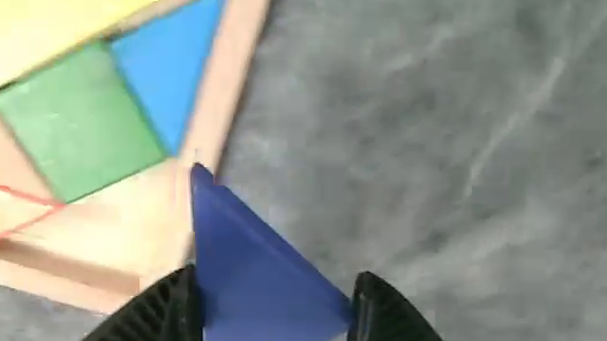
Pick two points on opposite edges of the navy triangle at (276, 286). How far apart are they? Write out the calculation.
Actual span ≈ 3.1 cm
Endpoints: (200, 291), (329, 283)
Span in the image = sqrt((329 - 200)^2 + (291 - 283)^2) = 129 px
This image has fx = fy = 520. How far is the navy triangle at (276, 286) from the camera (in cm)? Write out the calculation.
Distance from the camera = focal length * actual span / span in the image = 520 * 3.1 / 129 = 12.5 cm
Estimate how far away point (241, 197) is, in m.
0.166
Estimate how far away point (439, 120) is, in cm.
15.3
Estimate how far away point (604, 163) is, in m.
0.157
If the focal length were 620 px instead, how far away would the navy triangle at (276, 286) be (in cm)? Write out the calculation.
Distance from the camera = focal length * actual span / span in the image = 620 * 3.1 / 129 = 14.9 cm
